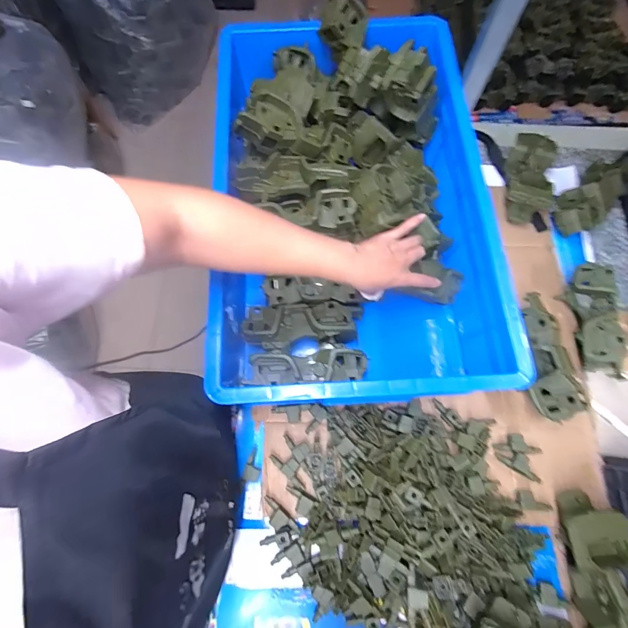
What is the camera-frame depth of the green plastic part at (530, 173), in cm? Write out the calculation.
Edges: (532, 133), (526, 224)
True size across the view ≈ 17.3 cm
Apparent size = √((532 - 526)² + (224 - 133)²) = 91 px
Focal length ≈ 340 px
Depth = focal length × true size / apparent size = 340 × 17.3 / 91 = 64.6 cm
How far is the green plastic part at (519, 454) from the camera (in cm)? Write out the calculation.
Edges: (492, 445), (540, 479)
True size across the view ≈ 8.8 cm
Apparent size = √((540 - 492)² + (479 - 445)²) = 59 px
Depth = focal length × true size / apparent size = 340 × 8.8 / 59 = 50.7 cm
